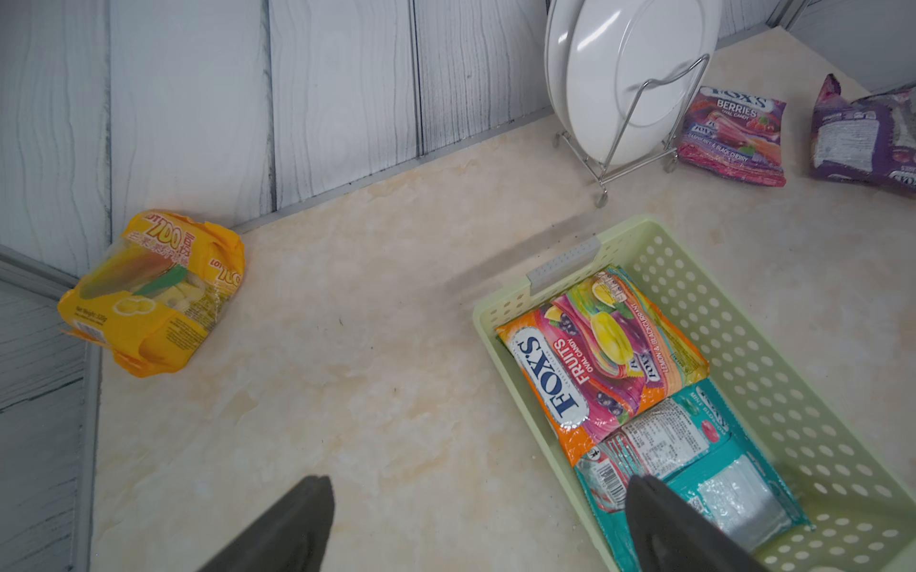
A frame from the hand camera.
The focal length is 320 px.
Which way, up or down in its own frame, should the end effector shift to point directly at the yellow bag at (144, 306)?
down
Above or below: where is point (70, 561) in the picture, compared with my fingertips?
below
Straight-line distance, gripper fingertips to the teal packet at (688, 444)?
28 centimetres
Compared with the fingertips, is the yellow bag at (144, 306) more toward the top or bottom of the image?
top
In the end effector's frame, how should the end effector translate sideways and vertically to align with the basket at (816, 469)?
28 centimetres to the right, then 14 centimetres down
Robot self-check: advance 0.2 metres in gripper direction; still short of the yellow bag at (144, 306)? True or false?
true
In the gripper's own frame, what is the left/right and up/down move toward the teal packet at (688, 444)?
19 centimetres to the right, then 14 centimetres down
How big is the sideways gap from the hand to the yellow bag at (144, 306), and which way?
35 centimetres to the left
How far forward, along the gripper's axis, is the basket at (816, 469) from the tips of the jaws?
11 centimetres
